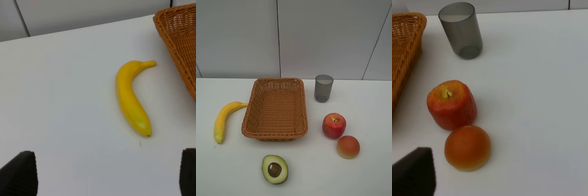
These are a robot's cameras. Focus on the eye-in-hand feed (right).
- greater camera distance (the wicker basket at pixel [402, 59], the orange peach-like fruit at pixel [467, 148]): the wicker basket
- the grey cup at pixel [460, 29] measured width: 2.5 inches
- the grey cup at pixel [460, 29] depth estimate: 19.4 inches
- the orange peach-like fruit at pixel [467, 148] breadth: 2.6 inches
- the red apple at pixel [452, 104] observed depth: 15.6 inches
